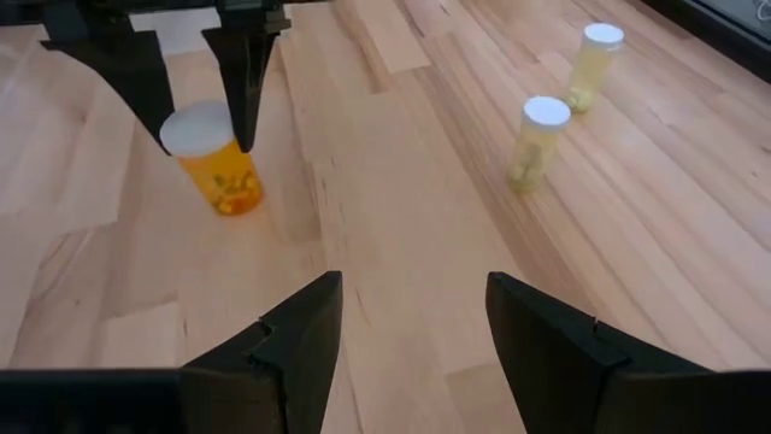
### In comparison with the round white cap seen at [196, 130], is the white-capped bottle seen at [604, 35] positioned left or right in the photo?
right

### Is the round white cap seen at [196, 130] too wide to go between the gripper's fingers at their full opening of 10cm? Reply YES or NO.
NO

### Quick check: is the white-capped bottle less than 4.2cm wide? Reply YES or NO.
YES

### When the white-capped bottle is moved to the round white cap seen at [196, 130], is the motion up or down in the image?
down

